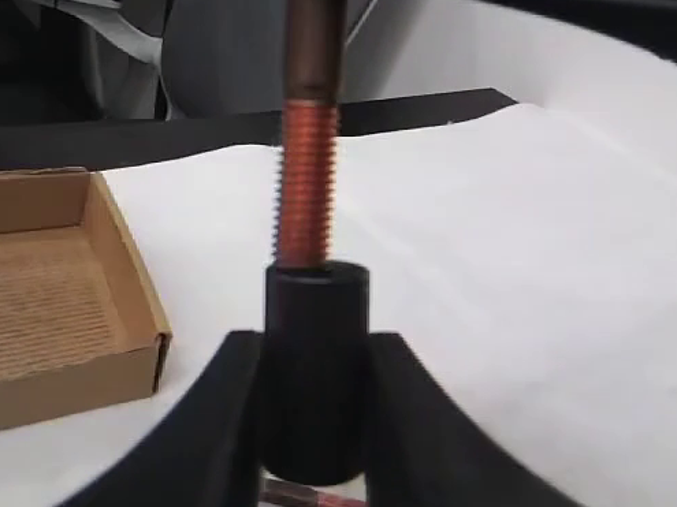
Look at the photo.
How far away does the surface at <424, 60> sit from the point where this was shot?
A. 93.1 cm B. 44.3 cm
A
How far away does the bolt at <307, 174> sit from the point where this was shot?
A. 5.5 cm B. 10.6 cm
B
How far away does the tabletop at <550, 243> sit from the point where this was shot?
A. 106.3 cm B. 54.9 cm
B
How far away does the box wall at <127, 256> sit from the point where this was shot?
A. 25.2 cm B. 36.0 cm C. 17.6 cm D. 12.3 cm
B
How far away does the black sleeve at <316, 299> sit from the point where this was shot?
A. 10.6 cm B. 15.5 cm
A
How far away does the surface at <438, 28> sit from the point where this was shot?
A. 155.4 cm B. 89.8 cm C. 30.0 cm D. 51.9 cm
B
